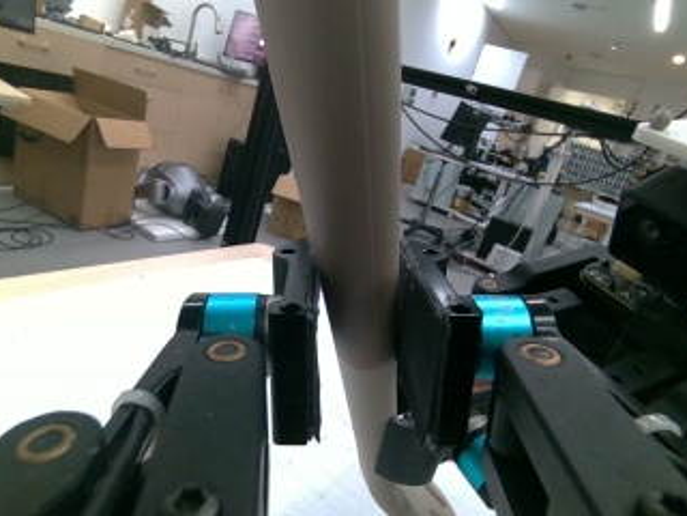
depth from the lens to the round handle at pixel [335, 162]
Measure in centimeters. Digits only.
7.0
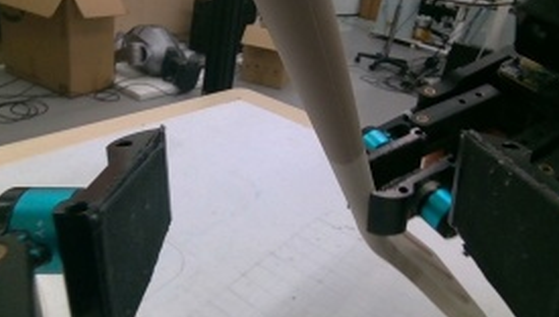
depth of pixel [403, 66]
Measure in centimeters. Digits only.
374.5
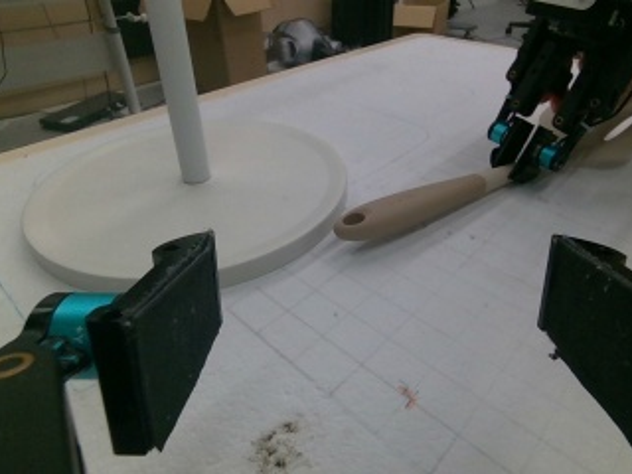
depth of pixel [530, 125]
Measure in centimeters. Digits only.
30.1
